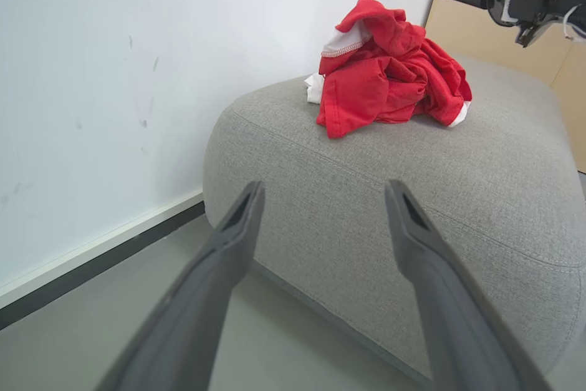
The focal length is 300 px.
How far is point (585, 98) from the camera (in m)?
1.203
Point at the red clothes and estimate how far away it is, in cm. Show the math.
Location: (388, 78)
Opposite edges: (379, 2), (392, 123)
Span in the image = sqrt((392 - 379)^2 + (123 - 2)^2) = 122 px
Actual span ≈ 15.2 cm
Distance = focal length * actual span / span in the image = 300 * 15.2 / 122 = 37.4 cm
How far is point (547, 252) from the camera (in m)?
0.310
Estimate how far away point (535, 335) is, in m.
0.309
